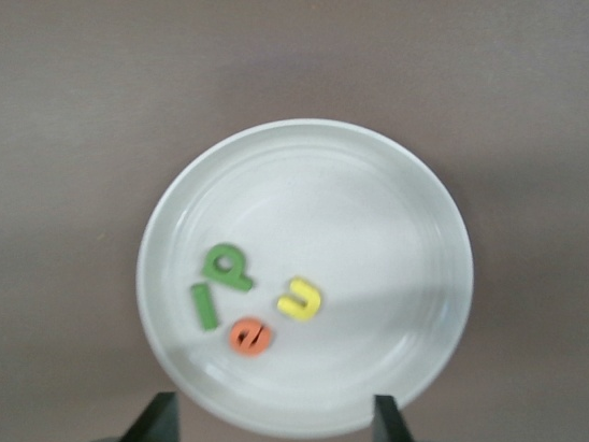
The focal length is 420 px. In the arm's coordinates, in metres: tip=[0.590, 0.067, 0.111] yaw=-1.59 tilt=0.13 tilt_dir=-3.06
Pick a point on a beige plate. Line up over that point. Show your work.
Beige plate: at (368, 237)
Spot straight below the gripper: (285, 311)
Offset right in the picture: about 0.053 m
Offset up in the picture: about 0.048 m
Picture right, in the arm's axes = (cos(yaw), sin(yaw)) = (cos(-1.59), sin(-1.59)) = (-0.019, -1.000)
Picture up, in the arm's axes = (-sin(yaw), cos(yaw)) = (1.000, -0.019)
Move = offset right * picture right + offset up * picture up = 0.053 * (-0.019, -1.000) + 0.048 * (1.000, -0.019) = (0.047, -0.054) m
New position = tip + move = (0.590, 0.067) + (0.047, -0.054) = (0.637, 0.013) m
Distance to move = sqrt(0.047^2 + (-0.054)^2) = 0.072 m
Lined up before moving (within 0.02 m)? 0.072 >= 0.02, so no
